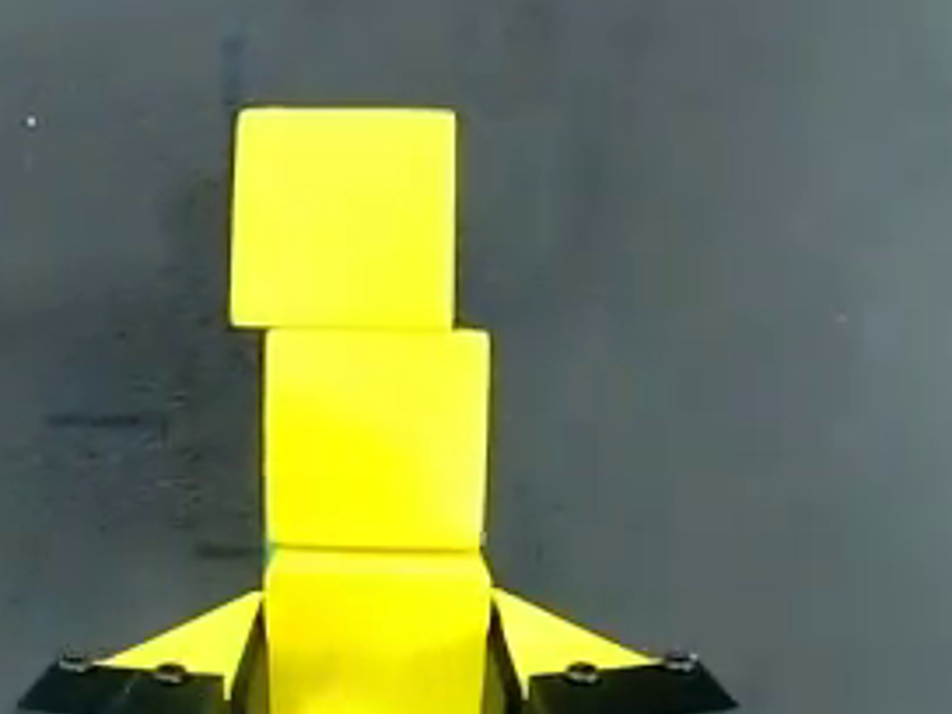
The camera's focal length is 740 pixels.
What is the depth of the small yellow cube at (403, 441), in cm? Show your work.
Real size ~ 2.8 cm
Edge pixels: (267, 439), (484, 443)
Size in the image = sqrt((484 - 267)**2 + (443 - 439)**2) = 217 px
Depth = focal length * real size / size in the image = 740 * 2.8 / 217 = 9.5 cm
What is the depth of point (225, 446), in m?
0.19
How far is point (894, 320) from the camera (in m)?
0.18
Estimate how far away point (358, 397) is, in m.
0.09
